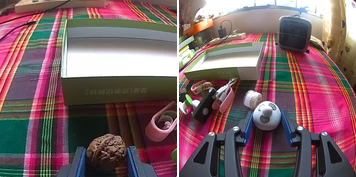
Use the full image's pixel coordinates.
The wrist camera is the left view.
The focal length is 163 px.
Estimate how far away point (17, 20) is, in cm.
30.7
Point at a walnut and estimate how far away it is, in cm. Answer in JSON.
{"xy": [106, 151], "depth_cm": 10.9}
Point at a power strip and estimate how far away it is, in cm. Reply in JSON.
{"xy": [59, 0], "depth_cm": 34.4}
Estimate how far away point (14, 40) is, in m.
0.238
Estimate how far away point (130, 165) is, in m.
0.099
